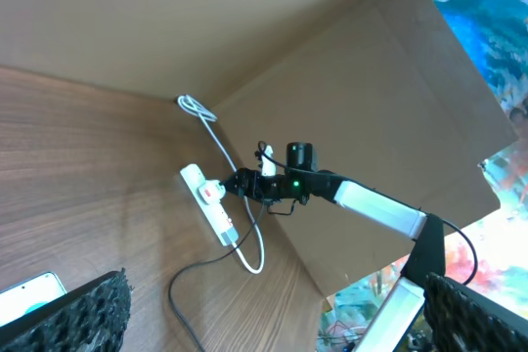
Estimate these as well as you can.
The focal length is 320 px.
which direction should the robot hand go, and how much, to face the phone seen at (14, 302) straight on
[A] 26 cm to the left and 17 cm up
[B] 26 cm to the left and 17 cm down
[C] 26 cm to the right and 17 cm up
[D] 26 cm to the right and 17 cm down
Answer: [B]
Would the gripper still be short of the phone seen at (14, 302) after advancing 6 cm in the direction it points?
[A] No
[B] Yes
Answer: [B]
